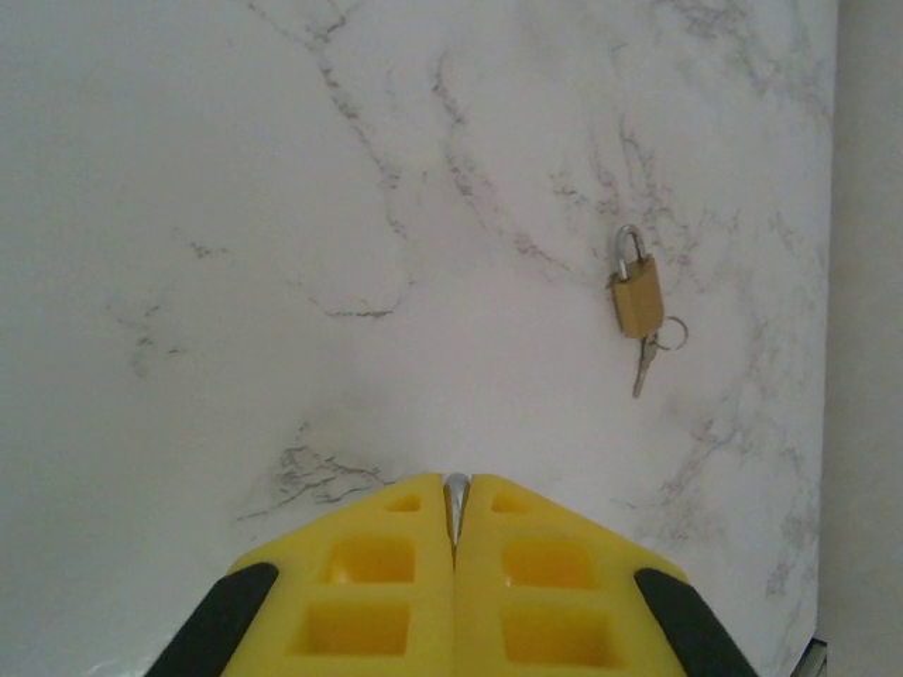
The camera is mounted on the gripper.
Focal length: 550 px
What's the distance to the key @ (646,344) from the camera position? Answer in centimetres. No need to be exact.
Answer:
24 cm
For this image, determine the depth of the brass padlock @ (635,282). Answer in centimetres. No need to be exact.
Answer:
21 cm
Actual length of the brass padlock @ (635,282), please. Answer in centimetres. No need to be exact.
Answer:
4 cm
